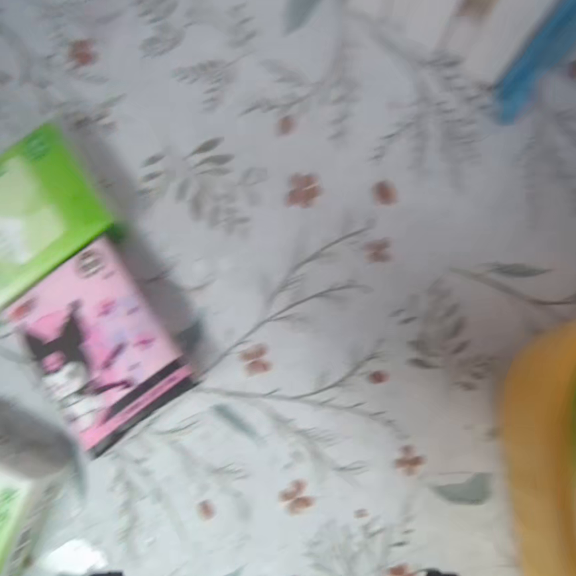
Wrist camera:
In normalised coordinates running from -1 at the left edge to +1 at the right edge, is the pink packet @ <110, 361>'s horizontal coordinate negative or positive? negative
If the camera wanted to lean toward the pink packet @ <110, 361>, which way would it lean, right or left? left
